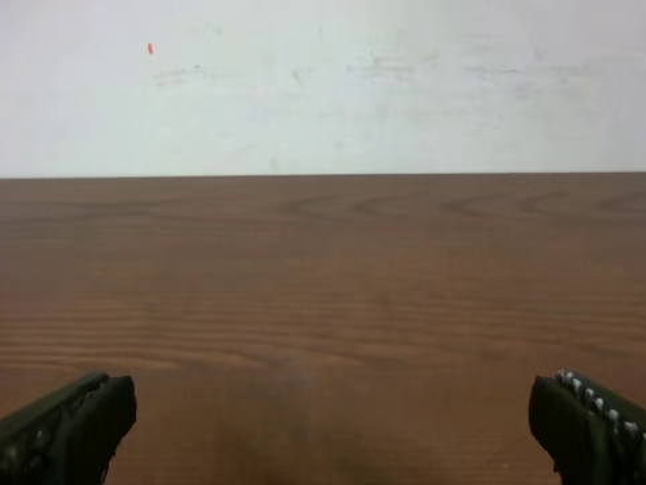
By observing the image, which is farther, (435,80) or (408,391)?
(435,80)

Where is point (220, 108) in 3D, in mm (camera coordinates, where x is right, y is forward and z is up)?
(-132, 564, 172)

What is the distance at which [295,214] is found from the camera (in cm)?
51.3

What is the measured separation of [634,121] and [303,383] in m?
0.577

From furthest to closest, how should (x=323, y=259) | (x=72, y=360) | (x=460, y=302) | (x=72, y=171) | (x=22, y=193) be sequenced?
(x=72, y=171) → (x=22, y=193) → (x=323, y=259) → (x=460, y=302) → (x=72, y=360)

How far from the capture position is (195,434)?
272 millimetres

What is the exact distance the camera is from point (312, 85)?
0.552m

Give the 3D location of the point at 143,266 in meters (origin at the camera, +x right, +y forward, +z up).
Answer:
(-0.174, 0.429, -0.023)

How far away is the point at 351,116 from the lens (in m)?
0.571

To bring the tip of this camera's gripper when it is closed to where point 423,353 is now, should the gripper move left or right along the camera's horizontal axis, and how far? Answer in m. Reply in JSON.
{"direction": "right", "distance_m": 0.074}

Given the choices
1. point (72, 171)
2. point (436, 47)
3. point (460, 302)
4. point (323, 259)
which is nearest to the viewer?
point (460, 302)

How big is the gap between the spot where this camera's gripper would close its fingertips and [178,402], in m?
0.232

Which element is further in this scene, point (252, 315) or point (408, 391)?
point (252, 315)

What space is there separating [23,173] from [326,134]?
16.48 inches

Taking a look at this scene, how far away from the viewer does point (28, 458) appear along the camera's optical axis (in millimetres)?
64

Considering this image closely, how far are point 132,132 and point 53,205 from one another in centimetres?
13.3

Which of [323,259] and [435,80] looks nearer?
[323,259]

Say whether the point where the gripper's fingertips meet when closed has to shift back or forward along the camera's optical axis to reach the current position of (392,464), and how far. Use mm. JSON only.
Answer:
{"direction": "forward", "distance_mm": 159}

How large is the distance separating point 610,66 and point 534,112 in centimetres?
10.3

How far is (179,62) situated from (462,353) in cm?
46.4

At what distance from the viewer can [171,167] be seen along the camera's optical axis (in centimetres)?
60.4

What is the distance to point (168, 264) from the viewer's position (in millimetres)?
429

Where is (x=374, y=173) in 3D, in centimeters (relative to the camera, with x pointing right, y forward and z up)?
(7.3, 61.0, 9.7)

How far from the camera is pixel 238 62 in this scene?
1.765ft

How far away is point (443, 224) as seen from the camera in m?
0.492

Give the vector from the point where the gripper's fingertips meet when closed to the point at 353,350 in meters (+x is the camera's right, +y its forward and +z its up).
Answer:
(0.021, 0.235, -0.048)

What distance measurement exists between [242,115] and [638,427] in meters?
0.560
